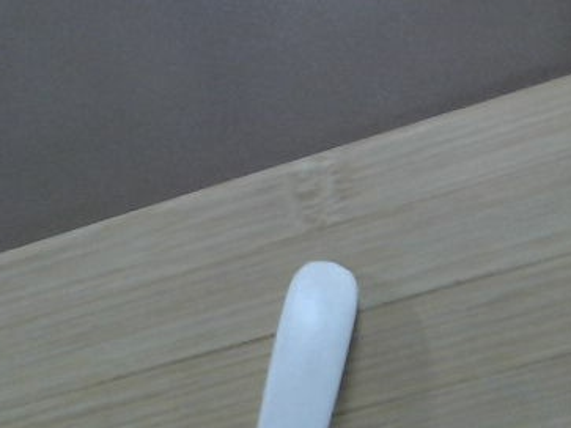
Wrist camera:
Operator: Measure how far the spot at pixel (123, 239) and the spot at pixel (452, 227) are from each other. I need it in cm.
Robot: 8.5
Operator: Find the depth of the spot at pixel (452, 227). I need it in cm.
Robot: 18.6
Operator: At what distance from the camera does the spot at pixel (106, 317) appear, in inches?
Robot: 7.6
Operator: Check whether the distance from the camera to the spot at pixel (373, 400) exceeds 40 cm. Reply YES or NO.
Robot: NO
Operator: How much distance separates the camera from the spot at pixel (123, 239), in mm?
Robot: 193
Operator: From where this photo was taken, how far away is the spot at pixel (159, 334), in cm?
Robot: 19.0
